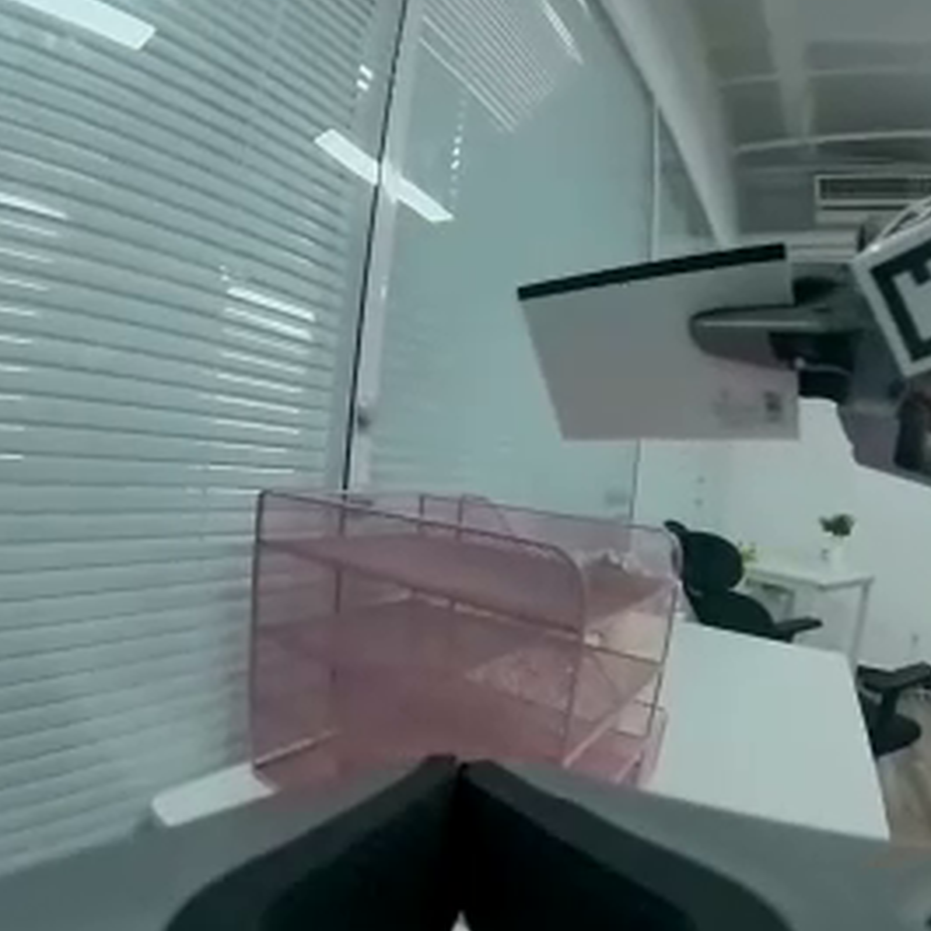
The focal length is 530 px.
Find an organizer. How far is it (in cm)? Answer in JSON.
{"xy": [418, 628], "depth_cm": 35.3}
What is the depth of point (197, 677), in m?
0.46
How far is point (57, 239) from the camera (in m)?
0.31
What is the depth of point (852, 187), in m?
2.43
